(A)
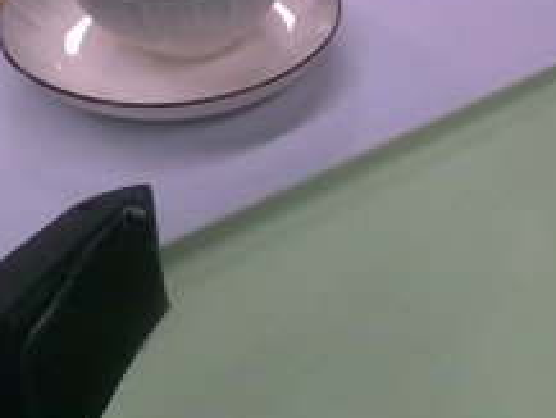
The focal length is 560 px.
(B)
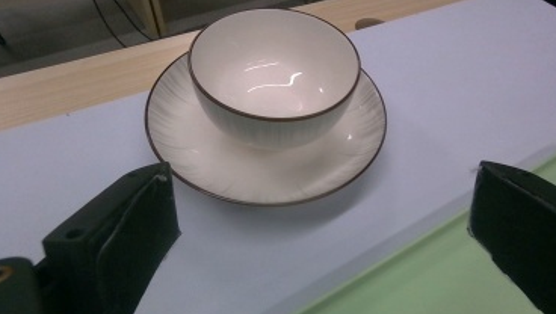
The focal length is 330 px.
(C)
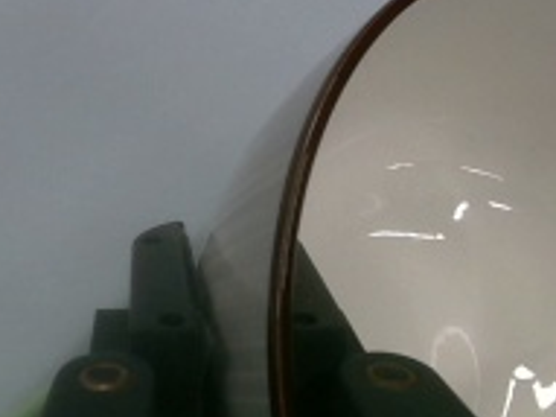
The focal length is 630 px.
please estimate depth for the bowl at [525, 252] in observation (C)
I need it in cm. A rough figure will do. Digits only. 14
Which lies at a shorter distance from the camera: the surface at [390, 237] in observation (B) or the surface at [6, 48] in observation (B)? surface at [390, 237] in observation (B)
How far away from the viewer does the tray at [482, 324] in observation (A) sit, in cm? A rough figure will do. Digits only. 21
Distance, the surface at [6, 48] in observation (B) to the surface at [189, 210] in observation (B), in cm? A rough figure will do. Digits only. 157
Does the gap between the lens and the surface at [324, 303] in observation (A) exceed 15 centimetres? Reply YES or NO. YES
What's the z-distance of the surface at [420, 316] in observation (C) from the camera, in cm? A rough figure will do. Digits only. 14
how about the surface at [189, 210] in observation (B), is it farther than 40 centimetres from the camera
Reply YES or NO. NO
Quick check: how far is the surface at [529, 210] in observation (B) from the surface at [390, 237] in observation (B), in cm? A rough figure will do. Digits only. 16
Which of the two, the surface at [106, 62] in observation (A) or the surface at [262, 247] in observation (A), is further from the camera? surface at [106, 62] in observation (A)
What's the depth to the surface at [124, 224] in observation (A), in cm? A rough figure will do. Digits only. 8
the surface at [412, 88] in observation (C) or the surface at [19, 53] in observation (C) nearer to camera surface at [412, 88] in observation (C)
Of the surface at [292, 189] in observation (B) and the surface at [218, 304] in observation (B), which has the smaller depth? surface at [218, 304] in observation (B)
